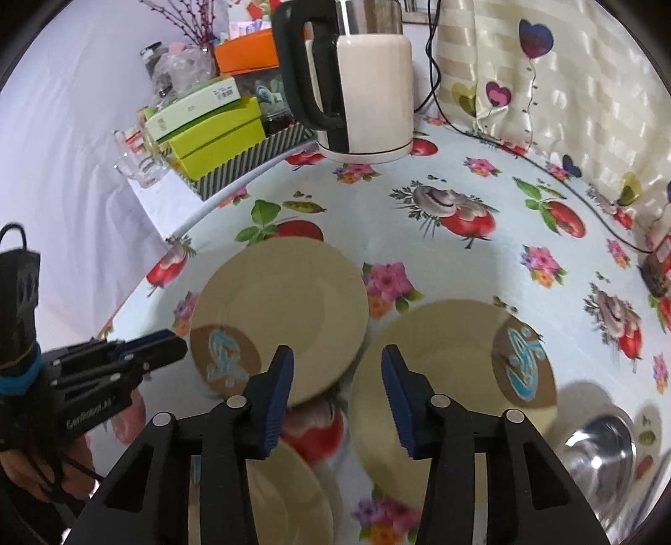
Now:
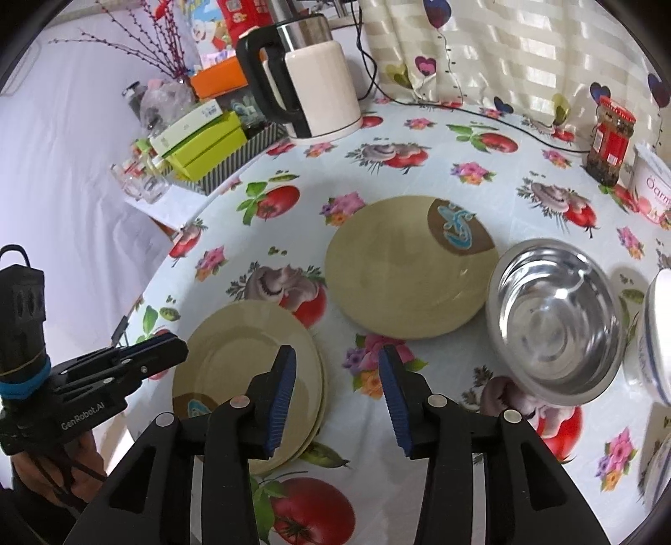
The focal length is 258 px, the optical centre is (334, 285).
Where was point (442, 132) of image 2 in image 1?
[508, 187]
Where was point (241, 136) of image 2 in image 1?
[258, 130]
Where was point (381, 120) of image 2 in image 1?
[435, 148]
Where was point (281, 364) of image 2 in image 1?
on the gripper
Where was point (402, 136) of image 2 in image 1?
[462, 180]
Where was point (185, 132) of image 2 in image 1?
[189, 115]
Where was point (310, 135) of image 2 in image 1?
[347, 151]
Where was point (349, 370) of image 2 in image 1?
[358, 518]
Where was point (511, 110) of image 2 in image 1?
[578, 174]
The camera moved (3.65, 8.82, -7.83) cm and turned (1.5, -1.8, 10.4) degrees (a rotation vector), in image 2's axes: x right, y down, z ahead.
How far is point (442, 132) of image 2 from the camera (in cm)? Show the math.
Same point in image 1: (508, 187)
Lens distortion: too large to triangulate
Depth by eye ≈ 34.1 cm
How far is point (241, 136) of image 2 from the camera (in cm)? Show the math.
Same point in image 1: (258, 130)
Lens distortion: too large to triangulate
Depth by eye ≈ 44.4 cm
